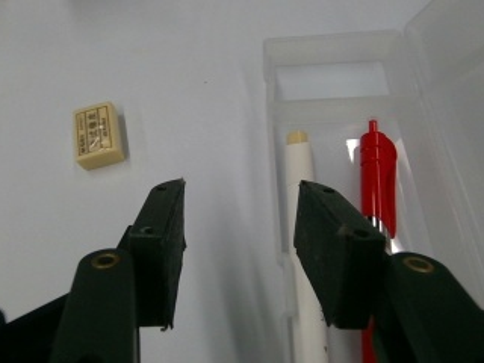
(1) If a strip of tape covers one side edge of the picture far enough to hide the cream eraser but not the red pen @ (x=378, y=155), which edge is it on: left or right?
Solution: Left
(2) If a hook dragged the cream eraser horizontally until it reached the nearer side edge of the picture, would it move left or right?
Solution: Left
